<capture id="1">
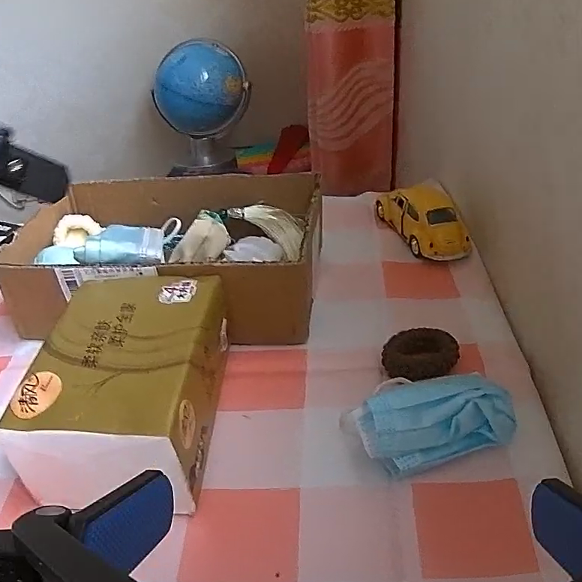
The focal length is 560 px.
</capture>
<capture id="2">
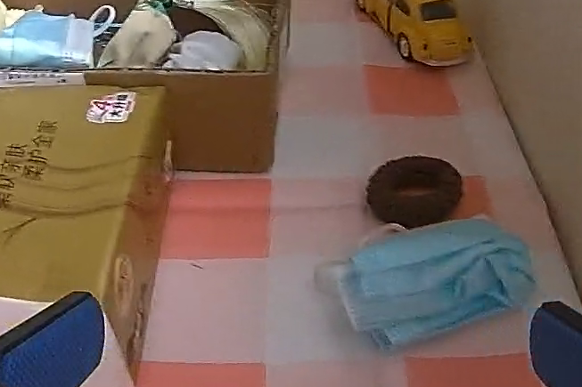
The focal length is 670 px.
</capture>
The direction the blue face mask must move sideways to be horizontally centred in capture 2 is left.
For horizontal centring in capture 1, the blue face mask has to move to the left.
